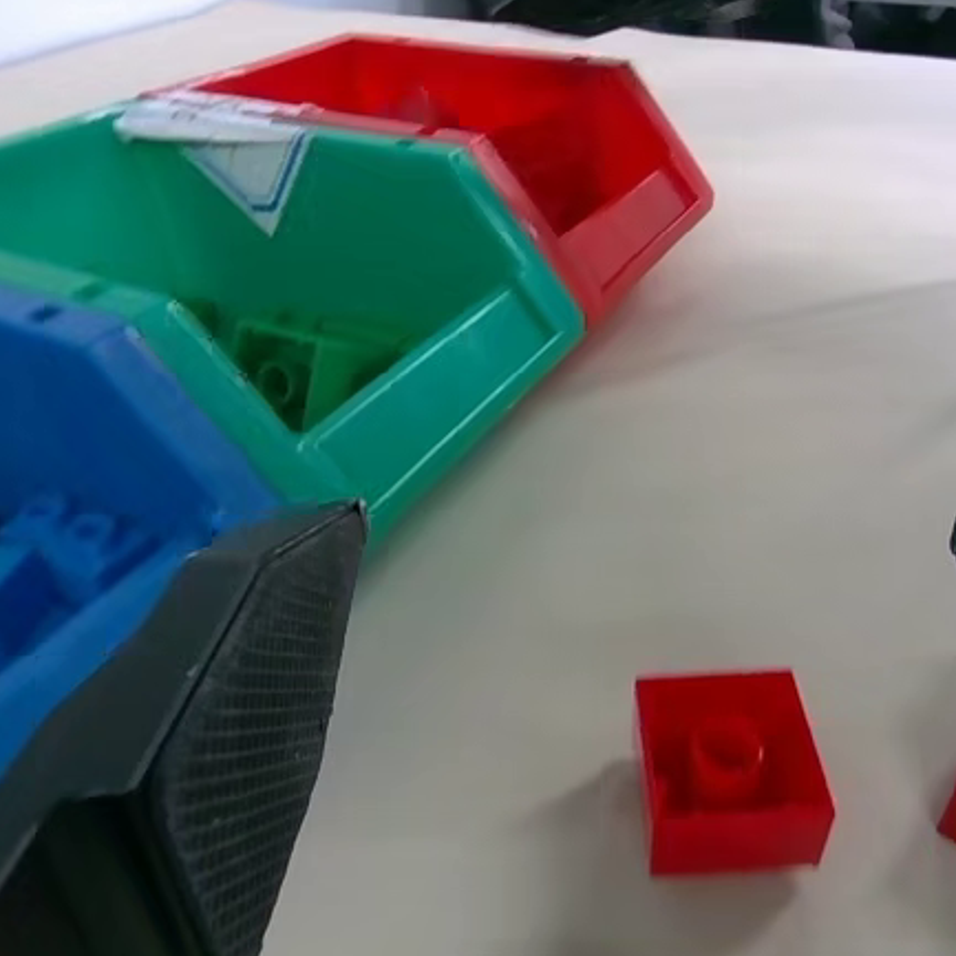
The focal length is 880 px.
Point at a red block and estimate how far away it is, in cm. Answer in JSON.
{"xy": [740, 800], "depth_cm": 15.7}
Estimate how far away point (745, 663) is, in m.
0.20
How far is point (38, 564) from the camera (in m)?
0.18
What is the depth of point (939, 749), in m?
0.18
